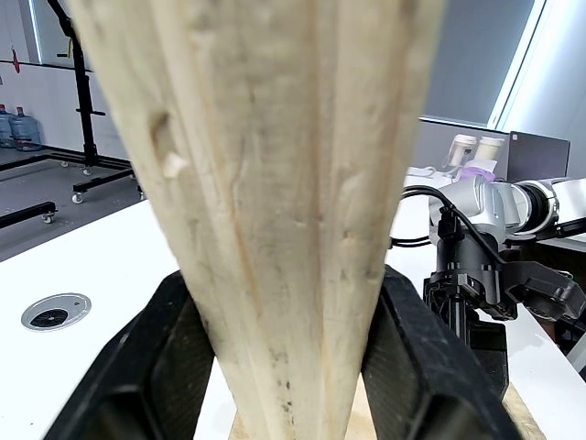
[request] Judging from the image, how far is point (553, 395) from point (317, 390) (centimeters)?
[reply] Just about 35 centimeters.
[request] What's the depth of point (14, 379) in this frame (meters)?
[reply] I'd estimate 0.21 meters.
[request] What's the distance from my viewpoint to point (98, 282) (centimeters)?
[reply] Its depth is about 33 centimeters.
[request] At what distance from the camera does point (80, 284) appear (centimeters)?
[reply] 32 centimeters or so.
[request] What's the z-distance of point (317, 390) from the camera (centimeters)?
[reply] It's about 8 centimeters away.
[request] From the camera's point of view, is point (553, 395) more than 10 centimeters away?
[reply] Yes.
